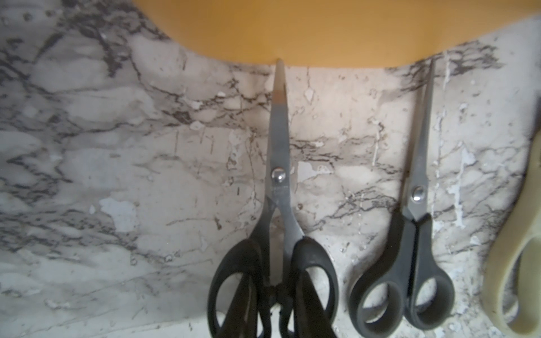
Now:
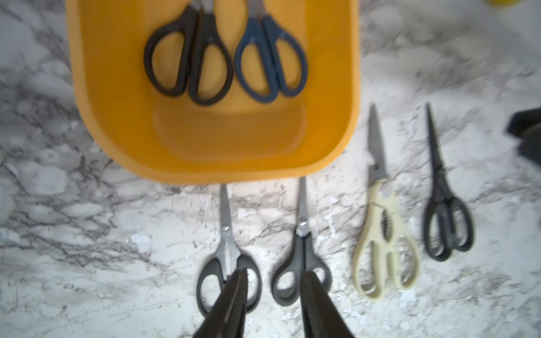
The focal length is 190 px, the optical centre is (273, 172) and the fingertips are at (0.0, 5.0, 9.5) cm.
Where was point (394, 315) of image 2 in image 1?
out of view
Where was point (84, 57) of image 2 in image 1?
out of view
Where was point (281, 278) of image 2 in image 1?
[373, 290]
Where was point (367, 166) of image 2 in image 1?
[536, 99]
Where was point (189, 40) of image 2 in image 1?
out of view
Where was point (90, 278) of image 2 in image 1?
[29, 273]
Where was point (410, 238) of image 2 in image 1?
out of view
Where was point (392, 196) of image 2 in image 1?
out of view
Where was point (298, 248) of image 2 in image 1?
[406, 242]
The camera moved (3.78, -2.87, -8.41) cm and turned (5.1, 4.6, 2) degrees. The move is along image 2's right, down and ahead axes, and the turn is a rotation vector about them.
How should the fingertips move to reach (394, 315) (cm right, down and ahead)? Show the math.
Match in image 1: out of view, so can't triangulate
Depth ≈ 22.2 cm
Right of the camera ≈ 14.2 cm
Down from the camera ≈ 15.7 cm
Offset = (right, down, depth) − fingertips = (14.2, 15.7, 22.2) − (0.0, 5.0, 9.5) = (14.2, 10.7, 12.7) cm
Between the fingers? no
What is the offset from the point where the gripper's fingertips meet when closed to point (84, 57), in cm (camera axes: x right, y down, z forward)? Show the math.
Match in image 1: out of view, so can't triangulate
Depth ≈ 9.8 cm
Right of the camera ≈ -9.8 cm
Down from the camera ≈ -5.6 cm
Offset = (right, down, depth) − fingertips = (-9.8, -5.6, 9.8) − (0.0, 5.0, 9.5) = (-9.8, -10.6, 0.3) cm
Between the fingers? no
